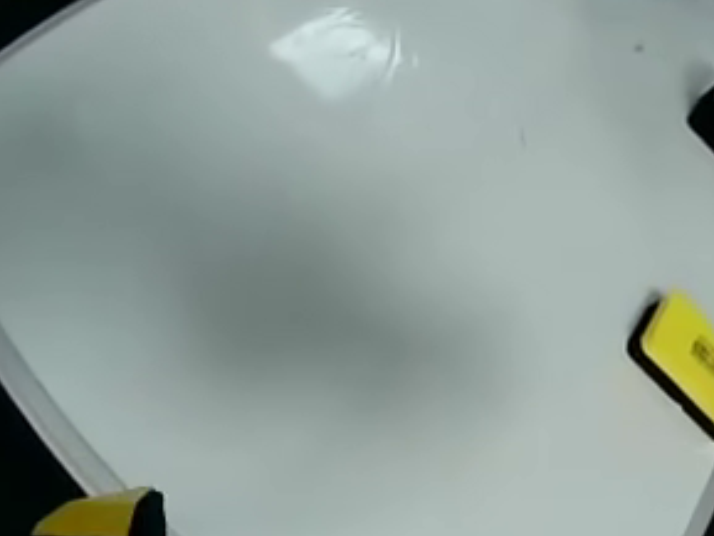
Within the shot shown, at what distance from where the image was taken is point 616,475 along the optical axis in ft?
0.866

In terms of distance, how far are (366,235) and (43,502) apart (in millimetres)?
232

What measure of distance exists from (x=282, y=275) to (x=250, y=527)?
0.429 feet

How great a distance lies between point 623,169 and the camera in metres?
0.358

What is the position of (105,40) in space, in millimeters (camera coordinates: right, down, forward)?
(-188, -159, 318)

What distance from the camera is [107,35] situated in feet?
1.050

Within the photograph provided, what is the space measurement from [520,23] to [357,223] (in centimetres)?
25.4

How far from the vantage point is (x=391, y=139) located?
32.6 centimetres

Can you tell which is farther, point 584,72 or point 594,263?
point 584,72

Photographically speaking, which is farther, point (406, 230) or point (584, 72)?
point (584, 72)

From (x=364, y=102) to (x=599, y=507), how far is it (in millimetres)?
293

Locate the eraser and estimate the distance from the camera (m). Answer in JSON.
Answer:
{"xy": [700, 366], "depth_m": 0.275}

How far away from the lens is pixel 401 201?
0.309 m

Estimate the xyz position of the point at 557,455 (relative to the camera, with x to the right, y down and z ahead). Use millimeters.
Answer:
(110, 107, 264)

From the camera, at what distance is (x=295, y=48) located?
34.2 centimetres

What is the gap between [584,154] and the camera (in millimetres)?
355

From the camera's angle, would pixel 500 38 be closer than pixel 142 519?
No

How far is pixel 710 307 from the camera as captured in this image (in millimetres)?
326
